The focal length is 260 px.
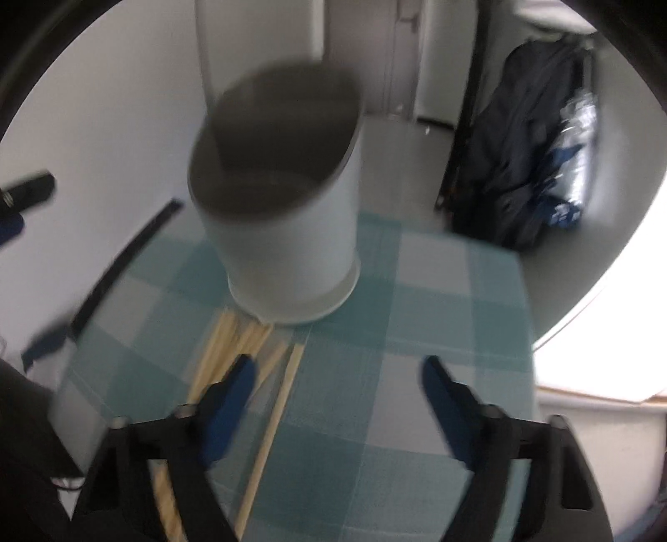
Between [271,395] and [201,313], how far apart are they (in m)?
0.10

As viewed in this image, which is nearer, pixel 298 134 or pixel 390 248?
pixel 298 134

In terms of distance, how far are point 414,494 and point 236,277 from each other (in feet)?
0.61

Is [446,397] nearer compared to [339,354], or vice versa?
[446,397]

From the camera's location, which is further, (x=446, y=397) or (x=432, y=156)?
(x=432, y=156)

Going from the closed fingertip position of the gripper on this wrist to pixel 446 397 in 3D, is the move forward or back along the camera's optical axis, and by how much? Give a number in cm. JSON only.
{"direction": "back", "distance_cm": 4.7}

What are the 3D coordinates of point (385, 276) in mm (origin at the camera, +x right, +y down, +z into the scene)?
(40, -11, 233)

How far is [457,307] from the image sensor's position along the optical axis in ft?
0.70

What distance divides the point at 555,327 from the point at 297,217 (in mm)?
386

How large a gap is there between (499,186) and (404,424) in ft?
1.19

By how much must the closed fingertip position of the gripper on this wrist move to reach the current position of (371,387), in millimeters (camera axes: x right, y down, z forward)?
(20, 32, 41)

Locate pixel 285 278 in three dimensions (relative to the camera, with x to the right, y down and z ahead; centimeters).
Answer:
(-3.3, -0.7, 15.2)

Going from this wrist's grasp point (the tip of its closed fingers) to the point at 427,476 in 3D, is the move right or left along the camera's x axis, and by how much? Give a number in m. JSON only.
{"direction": "right", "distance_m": 0.055}

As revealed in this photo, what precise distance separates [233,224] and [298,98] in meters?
0.11

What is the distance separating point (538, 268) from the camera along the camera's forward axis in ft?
1.19

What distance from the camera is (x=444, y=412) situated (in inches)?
3.21

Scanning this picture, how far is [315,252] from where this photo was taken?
0.474ft

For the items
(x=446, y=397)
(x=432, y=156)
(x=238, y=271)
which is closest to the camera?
(x=446, y=397)

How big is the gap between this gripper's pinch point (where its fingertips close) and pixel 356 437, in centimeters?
6.3

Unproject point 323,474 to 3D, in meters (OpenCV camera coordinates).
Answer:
(-0.011, 0.116, 0.131)

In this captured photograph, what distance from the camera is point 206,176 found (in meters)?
0.14

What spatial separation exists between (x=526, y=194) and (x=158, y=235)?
1.704ft

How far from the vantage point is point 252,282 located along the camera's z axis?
0.16m

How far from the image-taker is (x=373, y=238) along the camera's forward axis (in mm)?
265

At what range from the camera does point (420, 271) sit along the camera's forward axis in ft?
0.78

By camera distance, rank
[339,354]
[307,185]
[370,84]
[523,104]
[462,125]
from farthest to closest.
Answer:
1. [370,84]
2. [462,125]
3. [523,104]
4. [339,354]
5. [307,185]

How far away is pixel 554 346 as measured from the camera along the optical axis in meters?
0.32
